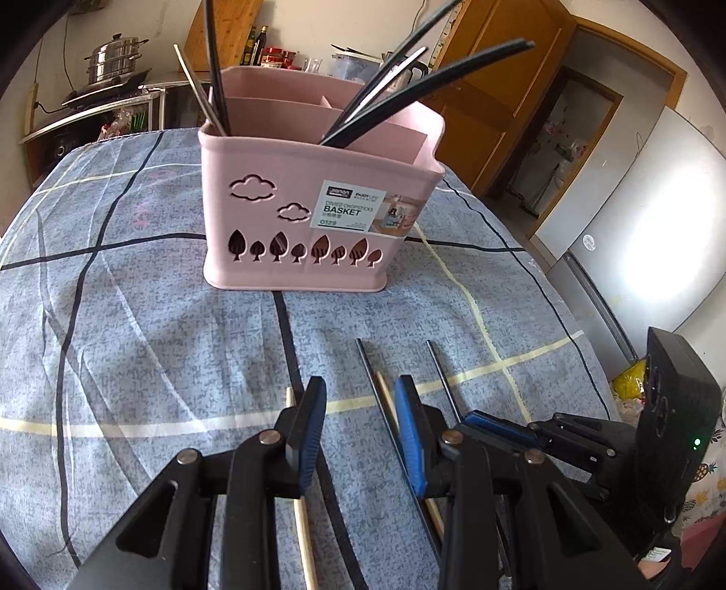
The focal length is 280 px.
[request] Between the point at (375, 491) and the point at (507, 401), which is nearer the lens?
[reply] the point at (375, 491)
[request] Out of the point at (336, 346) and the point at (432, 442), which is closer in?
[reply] the point at (432, 442)
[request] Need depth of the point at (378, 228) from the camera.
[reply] 178 mm
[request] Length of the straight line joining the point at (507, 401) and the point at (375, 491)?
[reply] 131 mm
